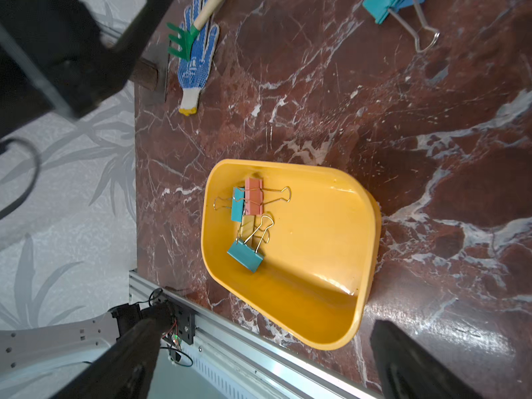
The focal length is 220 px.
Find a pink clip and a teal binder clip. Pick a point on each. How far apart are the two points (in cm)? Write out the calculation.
Pink clip: pixel (252, 183), depth ≈ 33.4 cm
Teal binder clip: pixel (248, 256), depth ≈ 33.7 cm
Offset in the image plane ≈ 10.2 cm
Depth offset = 33.7 - 33.4 = 0.3 cm
Straight-line distance = √(offset in the image plane² + depth offset²) = √(10.2² + 0.3²) = 10.2 cm
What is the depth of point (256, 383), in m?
0.357
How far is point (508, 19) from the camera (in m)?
0.176
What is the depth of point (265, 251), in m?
0.342
